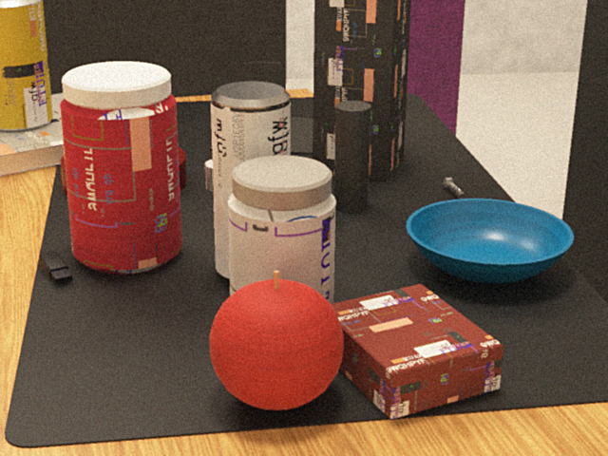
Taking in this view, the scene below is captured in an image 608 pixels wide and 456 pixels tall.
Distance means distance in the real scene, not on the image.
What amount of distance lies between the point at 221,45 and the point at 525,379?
782 millimetres

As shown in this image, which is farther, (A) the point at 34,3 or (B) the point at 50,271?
(A) the point at 34,3

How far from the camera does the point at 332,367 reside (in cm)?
56.1

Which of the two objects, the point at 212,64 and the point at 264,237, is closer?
the point at 264,237

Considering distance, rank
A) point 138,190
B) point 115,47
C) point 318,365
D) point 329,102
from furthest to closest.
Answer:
1. point 115,47
2. point 329,102
3. point 138,190
4. point 318,365

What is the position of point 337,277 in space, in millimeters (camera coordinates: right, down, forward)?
(24, 35, 735)

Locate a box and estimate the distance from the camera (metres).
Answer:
[415,351], 0.582 metres

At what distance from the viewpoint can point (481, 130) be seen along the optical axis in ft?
11.379

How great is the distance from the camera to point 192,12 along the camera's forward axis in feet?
4.141

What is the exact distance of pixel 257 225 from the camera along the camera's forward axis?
2.048ft

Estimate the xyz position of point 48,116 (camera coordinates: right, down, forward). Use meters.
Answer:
(-0.242, -0.106, 0.985)

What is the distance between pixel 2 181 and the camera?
90.9 centimetres

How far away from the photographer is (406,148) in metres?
0.995

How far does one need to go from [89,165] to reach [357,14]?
0.282 metres

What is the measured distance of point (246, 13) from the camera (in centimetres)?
128.1

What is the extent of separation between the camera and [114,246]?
723 mm

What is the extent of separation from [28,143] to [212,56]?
400 millimetres

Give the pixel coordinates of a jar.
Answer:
(122, 166)

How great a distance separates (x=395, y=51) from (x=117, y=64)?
254 mm
